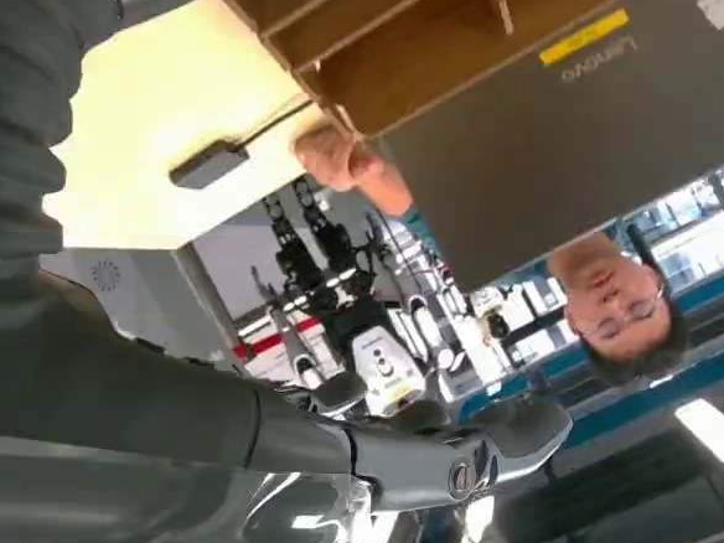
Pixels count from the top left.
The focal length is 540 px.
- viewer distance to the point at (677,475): 293 centimetres
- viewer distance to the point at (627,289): 85 centimetres
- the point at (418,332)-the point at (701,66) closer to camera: the point at (701,66)
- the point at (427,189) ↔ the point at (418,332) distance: 214 centimetres
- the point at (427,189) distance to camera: 42 centimetres
